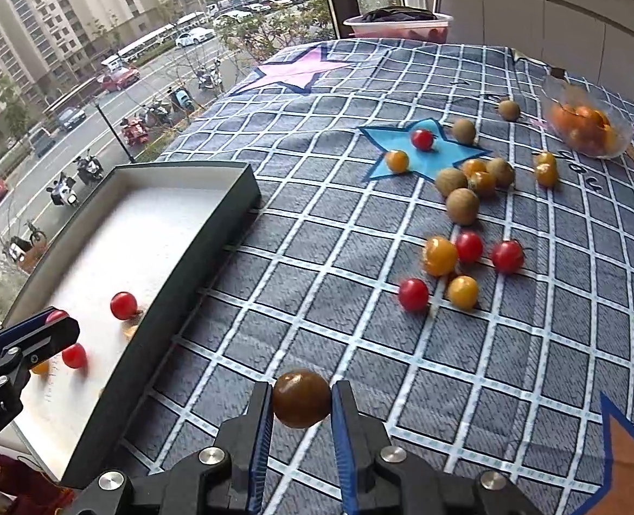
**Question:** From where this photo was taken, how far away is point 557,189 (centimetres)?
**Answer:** 24.2

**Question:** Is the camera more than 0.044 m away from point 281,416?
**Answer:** Yep

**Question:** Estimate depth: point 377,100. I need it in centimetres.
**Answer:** 37.0

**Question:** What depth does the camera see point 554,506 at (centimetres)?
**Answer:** 10.6

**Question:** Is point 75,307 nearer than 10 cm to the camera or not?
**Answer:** Nope

